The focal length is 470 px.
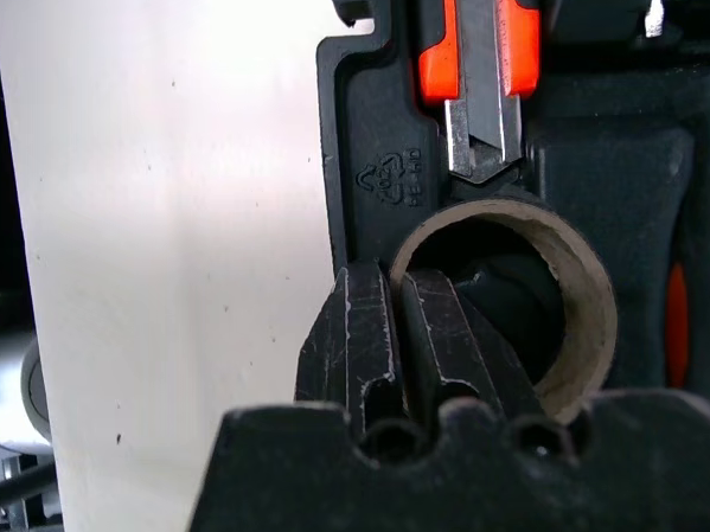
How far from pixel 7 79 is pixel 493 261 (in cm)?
14.7

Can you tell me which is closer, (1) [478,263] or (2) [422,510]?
(2) [422,510]

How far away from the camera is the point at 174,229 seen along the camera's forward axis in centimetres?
13.0

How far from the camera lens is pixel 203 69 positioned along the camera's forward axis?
128 millimetres

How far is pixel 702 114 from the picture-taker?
9.9 cm

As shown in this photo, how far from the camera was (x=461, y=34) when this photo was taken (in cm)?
10.2

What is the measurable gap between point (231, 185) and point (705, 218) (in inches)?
4.42

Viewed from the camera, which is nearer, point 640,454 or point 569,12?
point 640,454

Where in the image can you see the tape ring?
(539, 301)

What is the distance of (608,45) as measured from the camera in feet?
0.334

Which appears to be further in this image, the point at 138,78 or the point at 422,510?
the point at 138,78

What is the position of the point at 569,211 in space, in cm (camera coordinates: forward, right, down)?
(9.9, 4.6, -1.2)

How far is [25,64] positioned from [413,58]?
113mm

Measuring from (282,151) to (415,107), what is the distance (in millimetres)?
39

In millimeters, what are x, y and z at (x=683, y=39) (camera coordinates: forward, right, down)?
(100, 71, -49)

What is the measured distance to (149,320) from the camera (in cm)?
13.5

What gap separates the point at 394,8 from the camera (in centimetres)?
10.3

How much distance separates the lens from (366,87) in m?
0.106
